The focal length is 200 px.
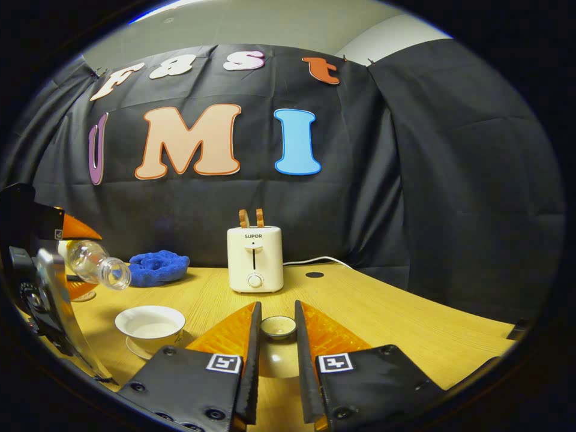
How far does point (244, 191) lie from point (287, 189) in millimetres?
151

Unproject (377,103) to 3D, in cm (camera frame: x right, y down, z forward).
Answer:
(43.5, -61.5, 71.6)

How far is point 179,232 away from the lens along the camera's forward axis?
0.611 m

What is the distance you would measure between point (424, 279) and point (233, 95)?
1.088 meters

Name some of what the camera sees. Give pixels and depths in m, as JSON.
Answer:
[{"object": "table", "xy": [405, 324], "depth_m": 0.221}, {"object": "toaster", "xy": [255, 260], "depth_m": 0.426}, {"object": "teacup lid", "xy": [278, 326], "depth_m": 0.106}]

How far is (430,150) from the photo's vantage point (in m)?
0.517

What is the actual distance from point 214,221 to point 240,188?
159 millimetres

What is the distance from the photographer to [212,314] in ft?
0.996

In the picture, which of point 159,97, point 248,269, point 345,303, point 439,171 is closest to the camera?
point 345,303

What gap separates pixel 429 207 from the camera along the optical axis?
20.94 inches

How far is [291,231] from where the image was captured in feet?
2.227

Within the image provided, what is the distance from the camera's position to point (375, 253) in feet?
2.243

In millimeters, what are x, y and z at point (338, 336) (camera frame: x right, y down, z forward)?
(27, 72, 81)

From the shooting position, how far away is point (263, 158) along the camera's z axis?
66.0cm

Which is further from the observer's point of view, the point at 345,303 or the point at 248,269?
the point at 248,269

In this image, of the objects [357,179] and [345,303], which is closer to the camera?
[345,303]

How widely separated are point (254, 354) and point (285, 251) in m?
0.626

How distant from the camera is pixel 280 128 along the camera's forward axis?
0.675 m
